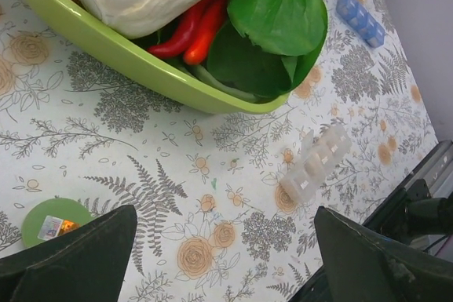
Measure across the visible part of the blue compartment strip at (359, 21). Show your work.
True size ~ 3.8 cm
Edges: (352, 28), (369, 13)
Size in pixels = sqrt((369 - 352)**2 + (28 - 13)**2) = 23 px
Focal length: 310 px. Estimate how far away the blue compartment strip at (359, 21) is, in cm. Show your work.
Depth = focal length * true size / size in pixels = 310 * 3.8 / 23 = 51.2 cm
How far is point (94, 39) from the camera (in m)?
0.23
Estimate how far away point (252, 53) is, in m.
0.27
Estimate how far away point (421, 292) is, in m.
0.07
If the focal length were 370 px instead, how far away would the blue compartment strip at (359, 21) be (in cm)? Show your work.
Depth = focal length * true size / size in pixels = 370 * 3.8 / 23 = 61.1 cm
